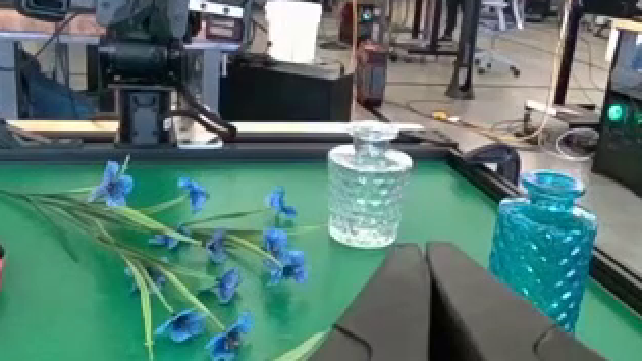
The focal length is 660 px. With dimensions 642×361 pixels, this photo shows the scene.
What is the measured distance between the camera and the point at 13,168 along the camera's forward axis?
686 mm

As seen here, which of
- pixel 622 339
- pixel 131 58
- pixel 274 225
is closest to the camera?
pixel 622 339

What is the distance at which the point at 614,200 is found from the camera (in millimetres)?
3242

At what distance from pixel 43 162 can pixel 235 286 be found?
0.35m

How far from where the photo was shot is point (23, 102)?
211.3 centimetres

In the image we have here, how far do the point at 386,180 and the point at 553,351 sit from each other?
18.33 inches

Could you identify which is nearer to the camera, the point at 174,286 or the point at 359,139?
the point at 174,286

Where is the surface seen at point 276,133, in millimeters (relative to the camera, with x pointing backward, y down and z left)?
(-836, -59, 56)

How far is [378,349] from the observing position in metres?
0.07

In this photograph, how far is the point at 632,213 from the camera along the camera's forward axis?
310.4cm

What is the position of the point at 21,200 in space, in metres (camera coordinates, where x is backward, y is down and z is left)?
(-0.610, 0.018, 0.273)

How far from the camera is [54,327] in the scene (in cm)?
42.3

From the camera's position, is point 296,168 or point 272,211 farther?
point 296,168

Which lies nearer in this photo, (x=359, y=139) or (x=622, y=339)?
(x=622, y=339)

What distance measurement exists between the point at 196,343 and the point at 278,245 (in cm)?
12.4

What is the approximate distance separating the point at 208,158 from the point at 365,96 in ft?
13.08

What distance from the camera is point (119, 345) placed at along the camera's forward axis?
0.41 m

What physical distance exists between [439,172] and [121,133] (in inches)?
14.38

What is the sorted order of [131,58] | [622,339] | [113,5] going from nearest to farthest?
[622,339]
[113,5]
[131,58]

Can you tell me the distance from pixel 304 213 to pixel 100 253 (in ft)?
0.62

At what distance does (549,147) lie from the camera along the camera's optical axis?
3.96 meters

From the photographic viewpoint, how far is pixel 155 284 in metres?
0.47

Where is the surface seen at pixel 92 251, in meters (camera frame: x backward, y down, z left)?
(-0.527, 0.056, 0.180)
